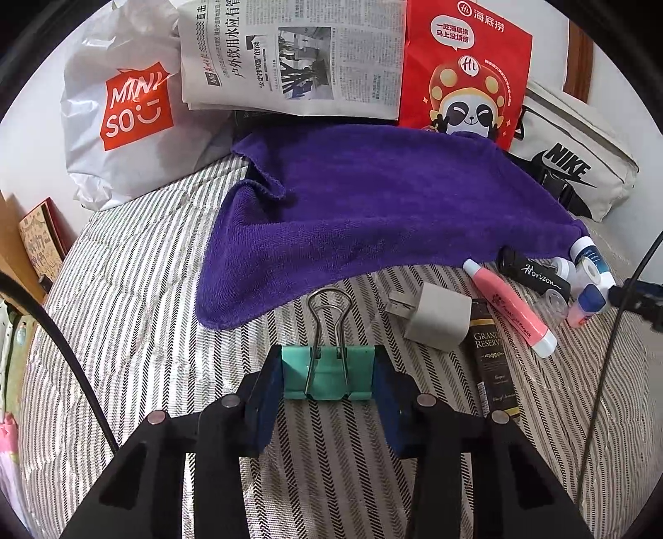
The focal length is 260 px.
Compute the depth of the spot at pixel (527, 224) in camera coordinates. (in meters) 0.149 meters.
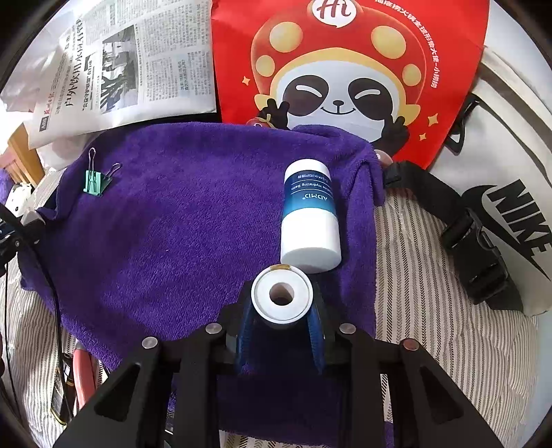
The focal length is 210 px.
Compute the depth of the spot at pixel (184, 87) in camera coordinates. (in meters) 0.159 meters.
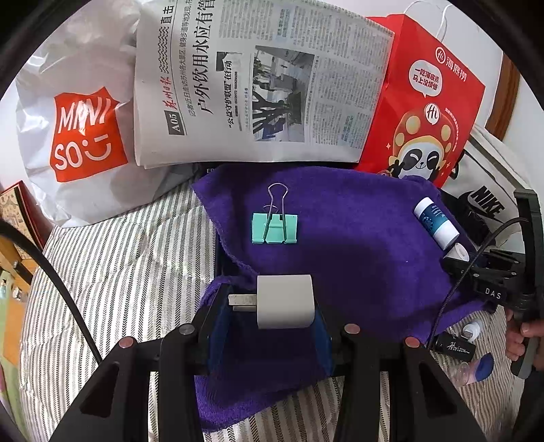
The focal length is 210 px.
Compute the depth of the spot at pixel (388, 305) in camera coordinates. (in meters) 0.163 meters.
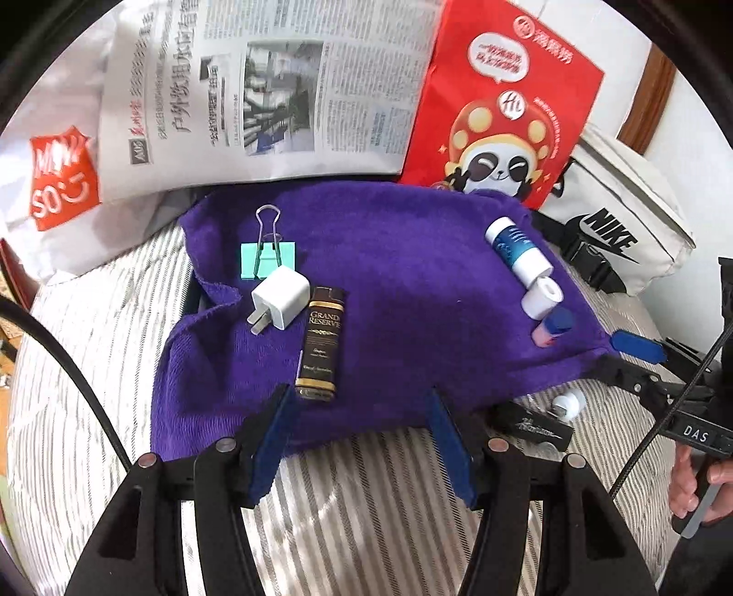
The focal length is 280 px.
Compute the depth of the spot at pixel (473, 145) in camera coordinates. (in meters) 0.234 meters.
